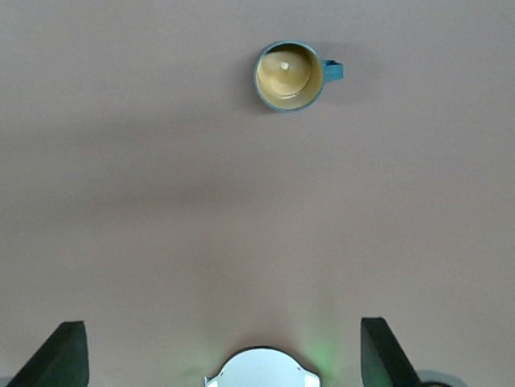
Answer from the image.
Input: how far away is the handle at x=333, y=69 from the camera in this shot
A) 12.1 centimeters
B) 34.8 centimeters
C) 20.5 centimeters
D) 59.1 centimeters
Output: D) 59.1 centimeters
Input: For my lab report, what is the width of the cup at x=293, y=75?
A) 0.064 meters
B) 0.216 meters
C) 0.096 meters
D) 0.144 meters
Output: C) 0.096 meters
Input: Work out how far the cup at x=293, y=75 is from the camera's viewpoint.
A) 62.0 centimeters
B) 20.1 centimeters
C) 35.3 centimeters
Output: A) 62.0 centimeters
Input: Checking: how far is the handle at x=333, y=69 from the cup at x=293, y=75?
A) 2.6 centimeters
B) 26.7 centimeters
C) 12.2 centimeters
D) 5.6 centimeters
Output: D) 5.6 centimeters
